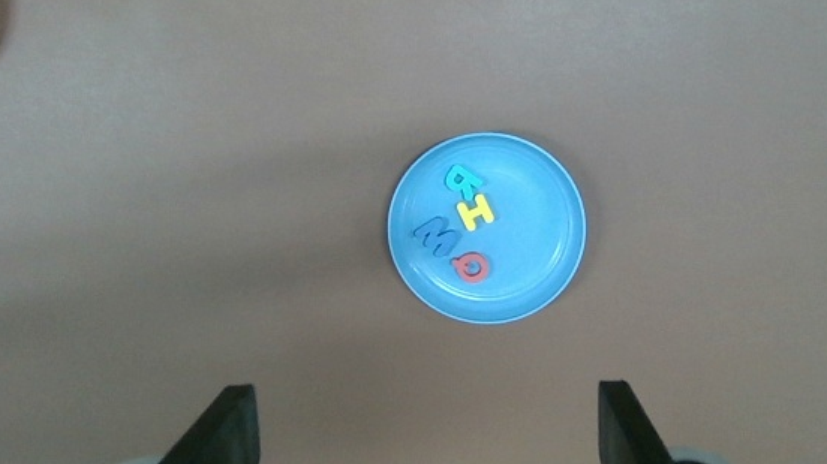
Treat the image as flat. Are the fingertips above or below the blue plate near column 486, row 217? below
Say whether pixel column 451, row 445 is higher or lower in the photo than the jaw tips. lower
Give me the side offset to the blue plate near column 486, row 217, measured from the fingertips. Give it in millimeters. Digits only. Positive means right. 34
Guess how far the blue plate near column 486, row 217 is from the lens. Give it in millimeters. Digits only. 593
